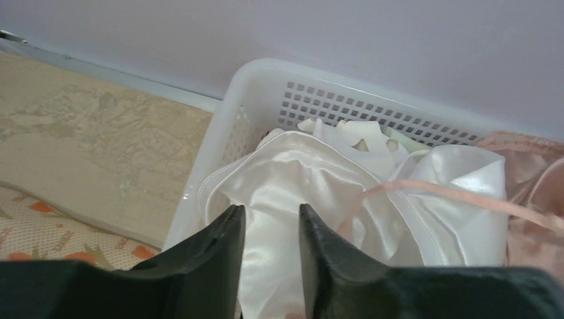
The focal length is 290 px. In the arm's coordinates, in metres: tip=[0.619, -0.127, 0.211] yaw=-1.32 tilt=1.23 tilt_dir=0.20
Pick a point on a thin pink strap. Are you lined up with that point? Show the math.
Thin pink strap: pixel (500, 205)
Spot straight below the gripper: (263, 226)
Error right in the image ~ 0.128 m
Error up in the image ~ 0.003 m
Image right, in the arm's axes = (cos(yaw), sin(yaw)) = (cos(-1.32), sin(-1.32)) = (0.248, -0.969)
Image up, in the arm's axes = (-sin(yaw), cos(yaw)) = (0.969, 0.248)
Move = error right * image right + error up * image up = 0.128 * (0.248, -0.969) + 0.003 * (0.969, 0.248) = (0.035, -0.123) m
New position = tip + move = (0.619, -0.127) + (0.035, -0.123) = (0.654, -0.250) m
Length of the move = sqrt(0.035**2 + (-0.123)**2) = 0.128 m
Lined up (within 0.02 m)? 0.128 >= 0.02, so no
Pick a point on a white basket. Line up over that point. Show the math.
White basket: pixel (282, 92)
Spot straight below the gripper: (263, 226)
Error right in the image ~ 0.020 m
Error up in the image ~ 0.145 m
Image right, in the arm's axes = (cos(yaw), sin(yaw)) = (cos(-1.32), sin(-1.32)) = (0.248, -0.969)
Image up, in the arm's axes = (-sin(yaw), cos(yaw)) = (0.969, 0.248)
Move = error right * image right + error up * image up = 0.020 * (0.248, -0.969) + 0.145 * (0.969, 0.248) = (0.145, 0.017) m
New position = tip + move = (0.619, -0.127) + (0.145, 0.017) = (0.764, -0.110) m
Length of the move = sqrt(0.145**2 + 0.017**2) = 0.146 m
Lined up already (within 0.02 m)? 0.146 >= 0.02, so no
